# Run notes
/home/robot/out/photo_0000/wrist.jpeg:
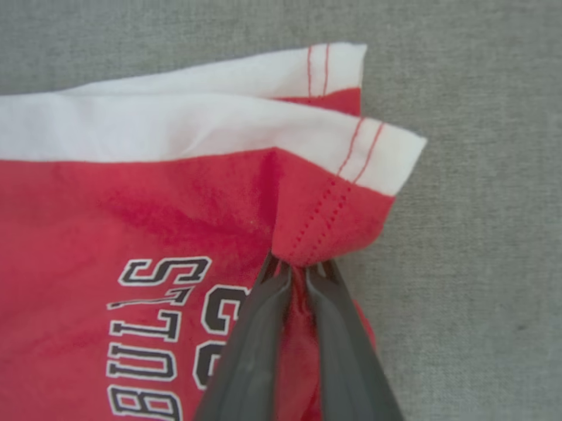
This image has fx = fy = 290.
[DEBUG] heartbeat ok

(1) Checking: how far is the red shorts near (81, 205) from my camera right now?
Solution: 113 mm
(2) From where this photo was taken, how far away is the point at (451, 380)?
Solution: 100 mm
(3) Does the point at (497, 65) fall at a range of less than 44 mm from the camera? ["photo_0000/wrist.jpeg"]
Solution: Nope
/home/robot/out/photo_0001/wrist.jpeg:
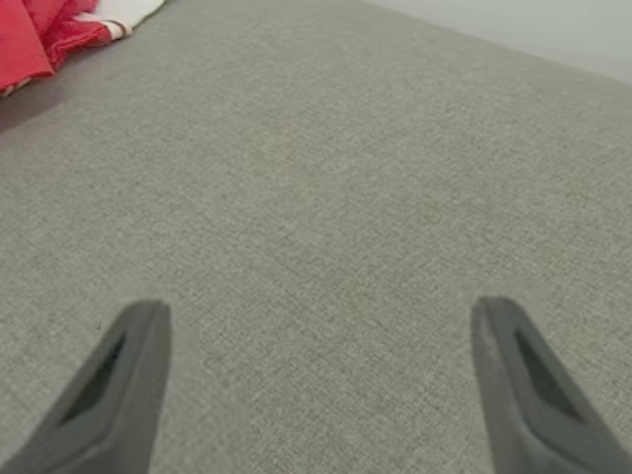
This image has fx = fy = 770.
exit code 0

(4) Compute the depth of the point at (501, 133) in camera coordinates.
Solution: 325 mm
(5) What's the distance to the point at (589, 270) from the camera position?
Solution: 251 mm
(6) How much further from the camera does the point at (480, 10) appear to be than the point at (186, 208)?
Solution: 242 mm
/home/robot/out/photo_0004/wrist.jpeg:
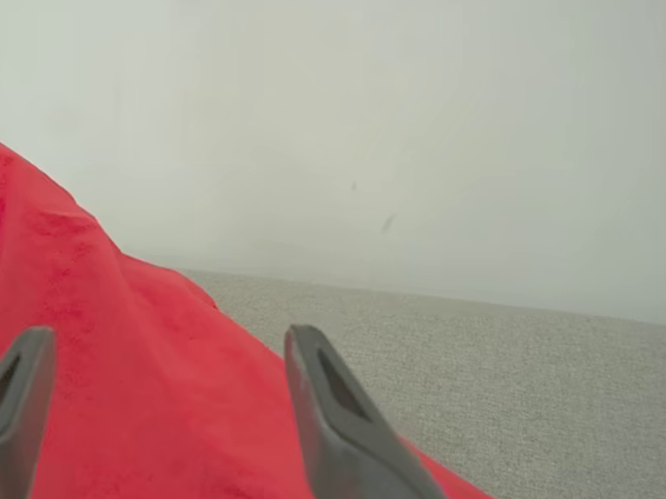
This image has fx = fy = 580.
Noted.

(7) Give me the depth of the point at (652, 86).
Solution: 486 mm
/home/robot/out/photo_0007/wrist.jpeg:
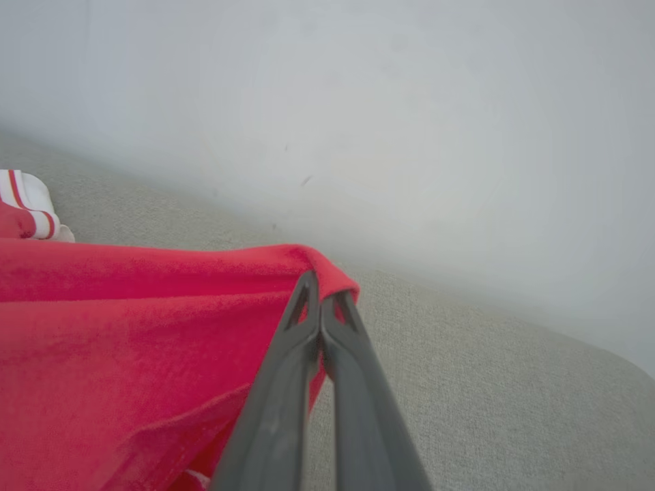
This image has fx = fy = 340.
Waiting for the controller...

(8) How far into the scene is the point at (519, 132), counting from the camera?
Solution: 330 mm
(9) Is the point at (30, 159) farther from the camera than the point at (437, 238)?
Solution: Nope
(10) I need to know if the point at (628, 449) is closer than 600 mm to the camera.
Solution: Yep
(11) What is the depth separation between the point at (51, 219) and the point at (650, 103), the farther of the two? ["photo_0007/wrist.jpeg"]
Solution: 54 mm
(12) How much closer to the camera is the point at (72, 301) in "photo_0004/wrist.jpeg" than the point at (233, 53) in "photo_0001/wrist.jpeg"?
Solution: 120 mm
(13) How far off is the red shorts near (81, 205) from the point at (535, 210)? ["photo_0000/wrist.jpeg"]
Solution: 166 mm
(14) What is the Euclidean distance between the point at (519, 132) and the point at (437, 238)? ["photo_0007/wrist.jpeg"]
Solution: 157 mm
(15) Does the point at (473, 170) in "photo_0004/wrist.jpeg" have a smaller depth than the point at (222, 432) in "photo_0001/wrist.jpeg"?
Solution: Nope
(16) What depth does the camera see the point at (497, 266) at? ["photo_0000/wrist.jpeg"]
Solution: 94 mm
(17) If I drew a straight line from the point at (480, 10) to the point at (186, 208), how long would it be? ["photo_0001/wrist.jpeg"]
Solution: 331 mm
